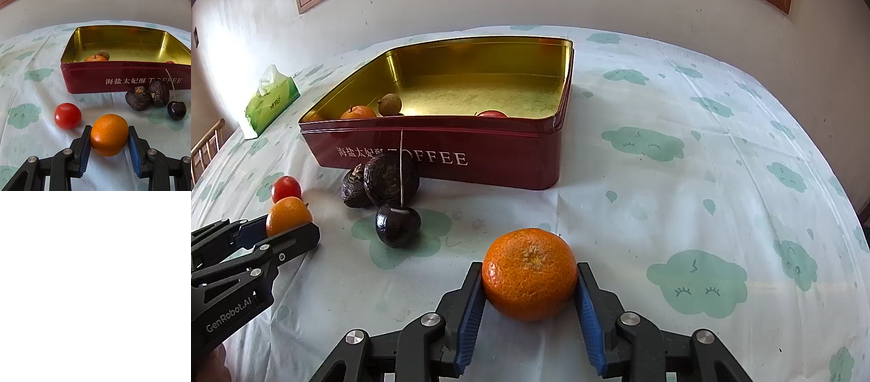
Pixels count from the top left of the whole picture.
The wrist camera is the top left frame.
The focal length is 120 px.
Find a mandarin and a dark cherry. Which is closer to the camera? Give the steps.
Mandarin: pixel (110, 134), depth ≈ 9.6 cm
Dark cherry: pixel (176, 111), depth ≈ 13.4 cm
Compare the depths: 9.6 < 13.4
Closer: mandarin
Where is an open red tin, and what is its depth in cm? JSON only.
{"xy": [128, 63], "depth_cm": 14.0}
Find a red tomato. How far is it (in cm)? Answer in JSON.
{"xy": [68, 116], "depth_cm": 12.0}
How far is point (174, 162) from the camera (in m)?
0.065
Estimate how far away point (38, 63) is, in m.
0.227
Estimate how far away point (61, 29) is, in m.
0.388
